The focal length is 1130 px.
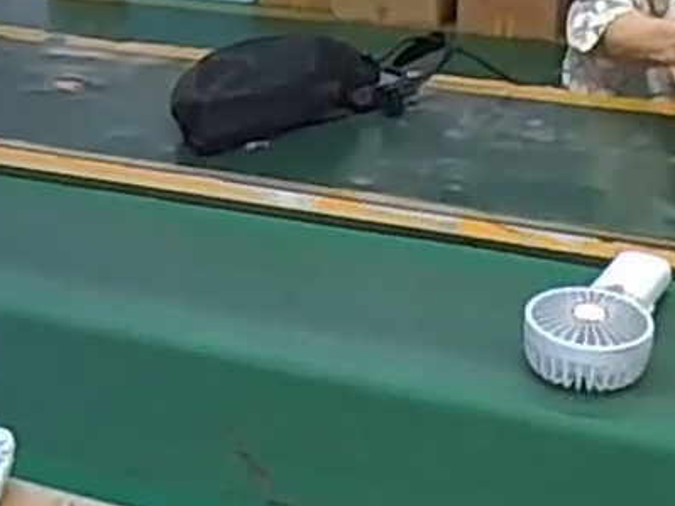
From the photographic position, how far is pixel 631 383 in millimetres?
785

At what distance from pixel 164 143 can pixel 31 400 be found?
0.455 meters

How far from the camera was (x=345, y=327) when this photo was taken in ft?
2.857

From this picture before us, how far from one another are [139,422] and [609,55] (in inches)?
33.33

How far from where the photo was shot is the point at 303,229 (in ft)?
3.214

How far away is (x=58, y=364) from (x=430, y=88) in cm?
63.1

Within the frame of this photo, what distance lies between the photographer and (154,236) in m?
1.007

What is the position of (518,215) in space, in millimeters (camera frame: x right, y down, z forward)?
(166, -34, 1028)

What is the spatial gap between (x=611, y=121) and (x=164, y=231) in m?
0.544

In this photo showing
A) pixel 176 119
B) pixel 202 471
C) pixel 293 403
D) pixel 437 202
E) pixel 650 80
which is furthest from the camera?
pixel 650 80

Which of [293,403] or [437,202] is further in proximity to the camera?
[437,202]

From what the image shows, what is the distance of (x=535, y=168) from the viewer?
1.099 meters

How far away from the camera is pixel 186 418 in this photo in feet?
2.553

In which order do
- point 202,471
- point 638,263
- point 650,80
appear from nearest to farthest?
point 202,471, point 638,263, point 650,80

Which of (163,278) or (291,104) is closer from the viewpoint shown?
(163,278)

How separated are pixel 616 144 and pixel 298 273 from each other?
0.416 metres

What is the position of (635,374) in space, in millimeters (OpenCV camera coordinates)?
(206, 84, 783)

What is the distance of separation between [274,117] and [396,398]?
0.469m

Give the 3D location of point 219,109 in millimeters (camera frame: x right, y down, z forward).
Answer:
(-120, -146, 1141)

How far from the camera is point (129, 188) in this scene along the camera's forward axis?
1101mm

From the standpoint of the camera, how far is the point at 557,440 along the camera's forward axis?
2.412 feet

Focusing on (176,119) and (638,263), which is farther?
(176,119)

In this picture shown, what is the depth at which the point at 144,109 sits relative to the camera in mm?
1266
